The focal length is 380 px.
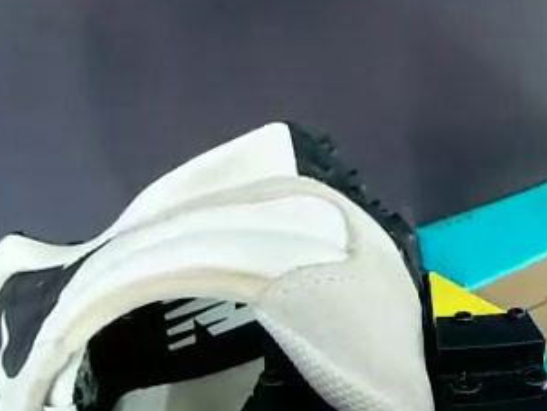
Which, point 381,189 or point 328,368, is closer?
point 328,368

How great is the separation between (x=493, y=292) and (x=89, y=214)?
0.546 metres

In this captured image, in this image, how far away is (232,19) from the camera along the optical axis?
360mm

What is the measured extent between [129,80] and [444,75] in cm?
35.2

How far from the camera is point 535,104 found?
0.371 m

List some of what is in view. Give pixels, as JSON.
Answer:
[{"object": "shoe", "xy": [200, 305]}]

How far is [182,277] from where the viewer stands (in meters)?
0.090

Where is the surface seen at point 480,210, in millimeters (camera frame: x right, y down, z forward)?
(247, 13, 413)

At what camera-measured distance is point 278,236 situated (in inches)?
3.54

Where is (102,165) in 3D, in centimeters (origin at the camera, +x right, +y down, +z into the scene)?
(-20.8, -3.6, 42.4)

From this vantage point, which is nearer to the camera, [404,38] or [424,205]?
[404,38]

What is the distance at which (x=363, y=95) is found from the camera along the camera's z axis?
0.381 meters

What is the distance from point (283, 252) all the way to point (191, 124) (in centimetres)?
34.1

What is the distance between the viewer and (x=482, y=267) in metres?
0.318

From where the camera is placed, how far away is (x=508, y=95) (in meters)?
0.370

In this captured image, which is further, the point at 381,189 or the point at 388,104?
the point at 381,189

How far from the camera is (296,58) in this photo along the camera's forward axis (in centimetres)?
37.1

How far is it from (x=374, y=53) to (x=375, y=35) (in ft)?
0.064
